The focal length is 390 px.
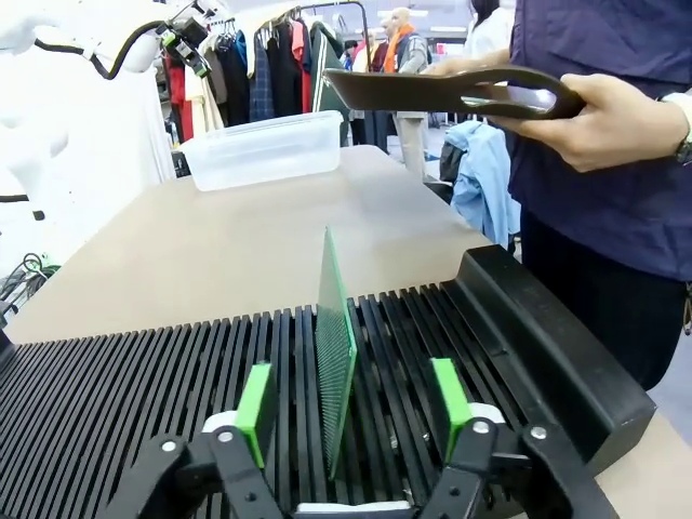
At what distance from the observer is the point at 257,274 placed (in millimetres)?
383

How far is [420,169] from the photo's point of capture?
329.3 centimetres

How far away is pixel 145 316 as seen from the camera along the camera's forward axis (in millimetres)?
332

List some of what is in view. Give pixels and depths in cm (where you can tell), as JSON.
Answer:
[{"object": "rack", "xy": [131, 390], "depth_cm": 22.7}, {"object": "PCB", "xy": [335, 347]}]

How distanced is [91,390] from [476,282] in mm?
289

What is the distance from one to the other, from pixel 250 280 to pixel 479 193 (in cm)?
172.9

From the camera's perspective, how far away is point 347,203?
549 millimetres

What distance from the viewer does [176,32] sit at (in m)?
0.624

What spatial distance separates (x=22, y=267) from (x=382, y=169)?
90.6cm

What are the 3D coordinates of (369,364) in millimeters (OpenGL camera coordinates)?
(14, -59, -237)

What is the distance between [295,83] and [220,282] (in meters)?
1.633

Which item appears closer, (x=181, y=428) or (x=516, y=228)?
(x=181, y=428)

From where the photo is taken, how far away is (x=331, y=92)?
170.9 centimetres

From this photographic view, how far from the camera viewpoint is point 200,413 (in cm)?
20.8

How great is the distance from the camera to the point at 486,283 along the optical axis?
0.258 meters

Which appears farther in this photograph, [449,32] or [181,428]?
[449,32]

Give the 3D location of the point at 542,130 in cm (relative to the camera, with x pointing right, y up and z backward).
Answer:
(16.1, 11.6, -28.2)

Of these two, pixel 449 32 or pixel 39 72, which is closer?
pixel 39 72
